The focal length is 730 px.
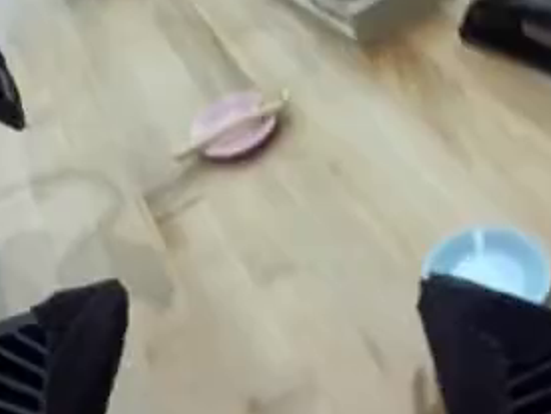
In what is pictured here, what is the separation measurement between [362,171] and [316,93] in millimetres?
115

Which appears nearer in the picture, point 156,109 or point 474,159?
point 474,159

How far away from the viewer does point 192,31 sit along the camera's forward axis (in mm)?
785

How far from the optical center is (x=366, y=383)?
442 mm

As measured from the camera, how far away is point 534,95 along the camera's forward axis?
0.566 m

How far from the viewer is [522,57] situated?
1.944 ft

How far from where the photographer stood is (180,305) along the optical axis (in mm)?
529

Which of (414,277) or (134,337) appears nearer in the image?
(414,277)

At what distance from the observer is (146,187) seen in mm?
631

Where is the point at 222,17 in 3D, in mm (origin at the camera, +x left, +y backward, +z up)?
(56, -786, 201)

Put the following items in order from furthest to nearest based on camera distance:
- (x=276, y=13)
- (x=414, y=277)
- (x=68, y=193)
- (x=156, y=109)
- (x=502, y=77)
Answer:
(x=276, y=13)
(x=156, y=109)
(x=68, y=193)
(x=502, y=77)
(x=414, y=277)

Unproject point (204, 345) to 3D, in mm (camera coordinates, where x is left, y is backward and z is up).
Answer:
(49, -499, -95)

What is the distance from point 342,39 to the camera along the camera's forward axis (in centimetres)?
69.1

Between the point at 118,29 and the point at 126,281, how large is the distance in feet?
1.243

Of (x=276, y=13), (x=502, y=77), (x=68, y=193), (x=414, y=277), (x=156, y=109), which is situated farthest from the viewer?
(x=276, y=13)

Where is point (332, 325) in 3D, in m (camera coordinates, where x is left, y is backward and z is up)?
(-0.037, -0.479, -0.078)

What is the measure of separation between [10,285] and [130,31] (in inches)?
13.76

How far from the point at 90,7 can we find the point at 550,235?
63.5cm

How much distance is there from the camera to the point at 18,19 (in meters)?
0.929

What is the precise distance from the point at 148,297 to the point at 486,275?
0.800 ft

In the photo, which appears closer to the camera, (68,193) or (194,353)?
(194,353)

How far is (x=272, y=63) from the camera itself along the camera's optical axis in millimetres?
701

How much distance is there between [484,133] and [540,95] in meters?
0.055
